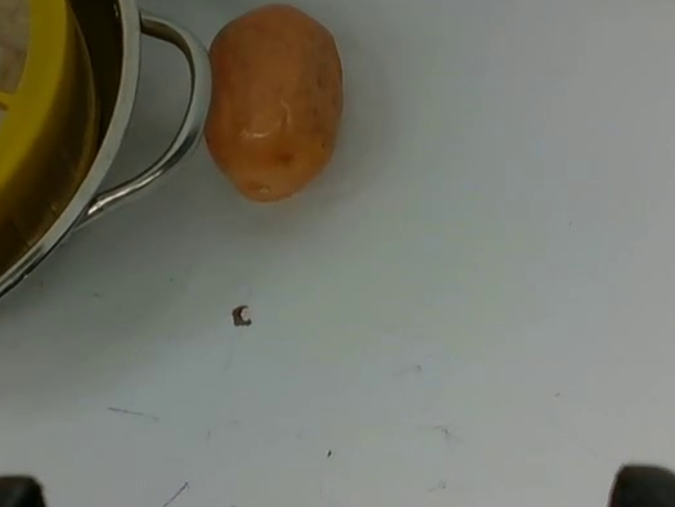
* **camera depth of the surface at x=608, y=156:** 53.2 cm
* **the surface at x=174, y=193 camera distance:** 53.0 cm
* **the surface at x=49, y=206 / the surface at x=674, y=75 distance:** 29.1 cm
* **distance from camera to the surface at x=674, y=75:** 54.8 cm
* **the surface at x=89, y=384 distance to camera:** 49.4 cm
